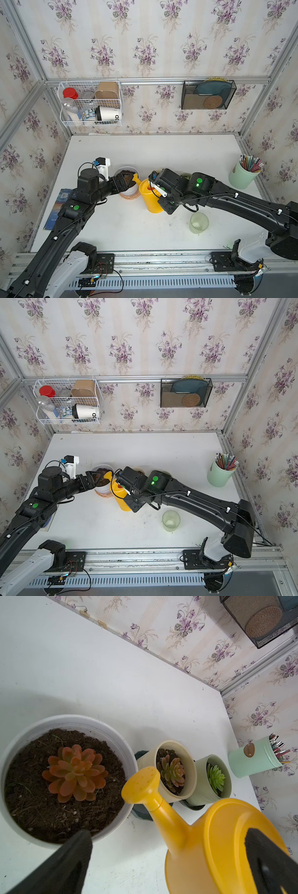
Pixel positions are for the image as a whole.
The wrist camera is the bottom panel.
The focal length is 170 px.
**If the gripper were to line up with the yellow watering can at pixel (x=218, y=840), would it shift left or right?
(1) left (2) right**
2

**left or right to line up w/ the white pot at pixel (x=68, y=721)?
(1) right (2) left**
2

**Fingertips: closer than 10 inches to the succulent at pixel (x=75, y=772)?
(1) No (2) Yes**
2

**How far should the hand move laterally to line up with the cream pot at pixel (x=174, y=742)?**
Right by 0.3 inches

**Approach-axis distance from fingertips to the cream pot at pixel (x=174, y=742), please.
(1) 6.0 inches (2) 8.9 inches**
2

